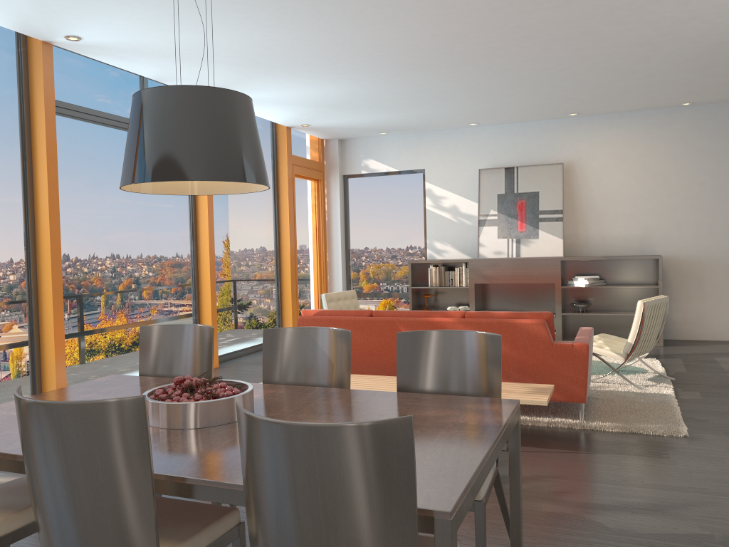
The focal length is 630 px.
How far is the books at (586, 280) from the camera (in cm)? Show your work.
Endpoints: (572, 280), (599, 279)
Actual span ≈ 36.7 cm
Span in pixels = √((599 − 572)² + (280 − 279)²) = 27 px
Distance = focal length × actual span ÷ span in pixels = 630 × 36.7 ÷ 27 = 856.3 cm
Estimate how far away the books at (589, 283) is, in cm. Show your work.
Endpoints: (567, 282), (605, 282)
Actual span ≈ 51.5 cm
Span in pixels = 605 − 567 = 38 px
Distance = focal length × actual span ÷ span in pixels = 630 × 51.5 ÷ 38 = 853.8 cm
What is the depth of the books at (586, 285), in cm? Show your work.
Endpoints: (567, 283), (605, 283)
Actual span ≈ 51.6 cm
Span in pixels = 605 − 567 = 38 px
Distance = focal length × actual span ÷ span in pixels = 630 × 51.6 ÷ 38 = 855.5 cm
